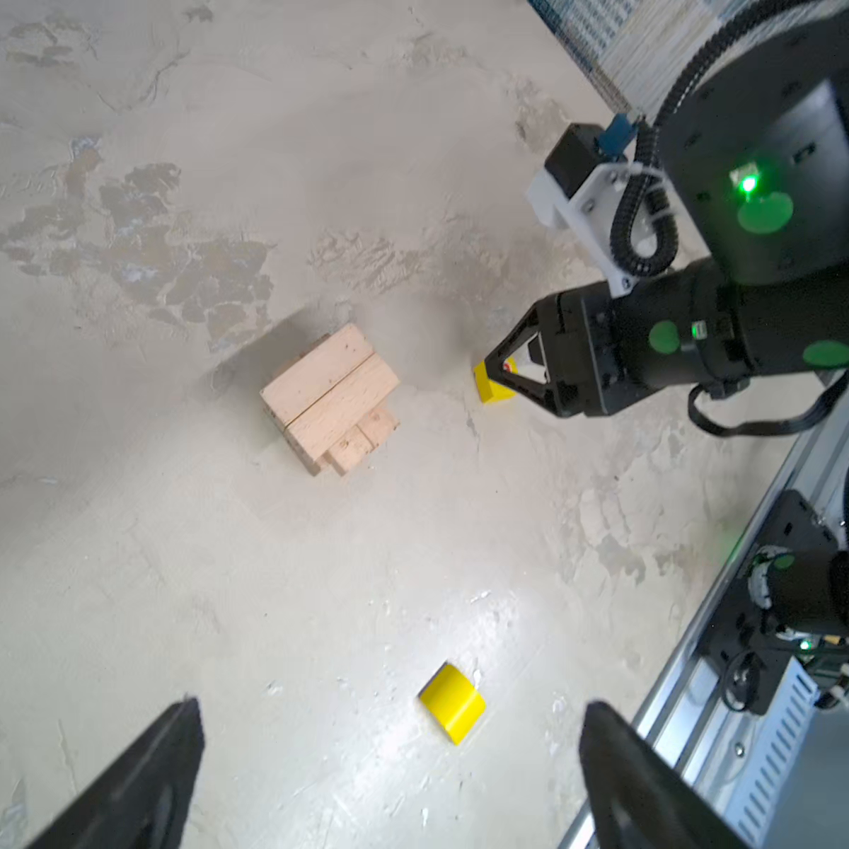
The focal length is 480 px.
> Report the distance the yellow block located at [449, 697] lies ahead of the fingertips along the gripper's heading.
13.4 cm
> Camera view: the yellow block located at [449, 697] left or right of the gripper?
right
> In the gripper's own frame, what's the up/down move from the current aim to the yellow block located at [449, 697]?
down by 20.5 cm
